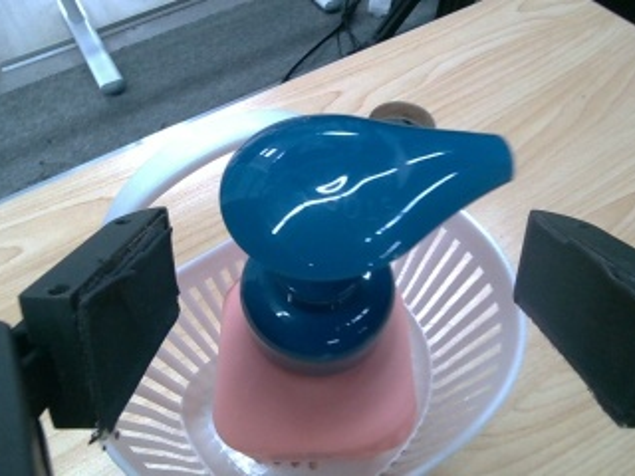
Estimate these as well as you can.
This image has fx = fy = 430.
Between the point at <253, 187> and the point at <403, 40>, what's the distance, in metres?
0.344 m

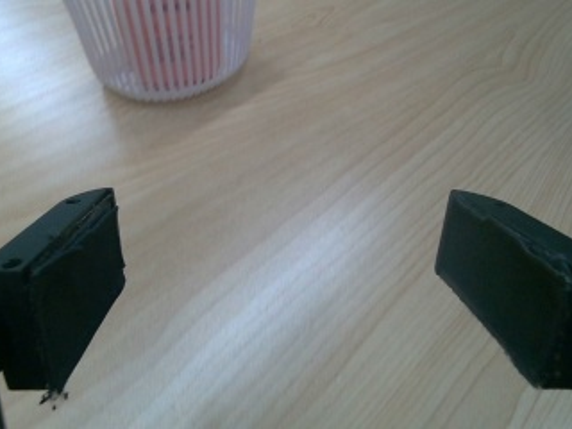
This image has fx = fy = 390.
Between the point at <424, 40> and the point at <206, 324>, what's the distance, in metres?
0.325 m

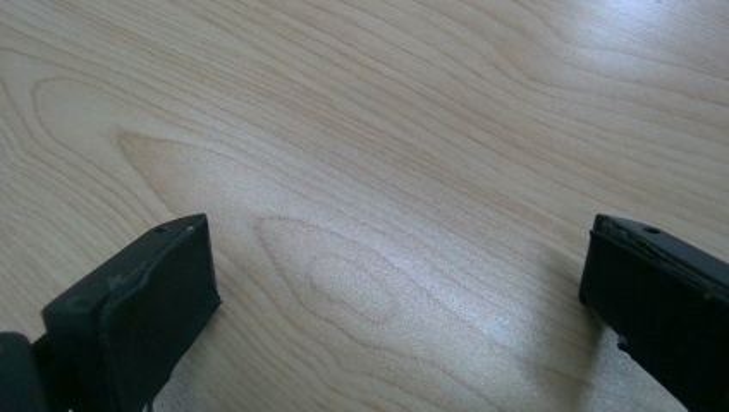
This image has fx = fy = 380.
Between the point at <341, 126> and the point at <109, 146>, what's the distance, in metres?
0.074 m

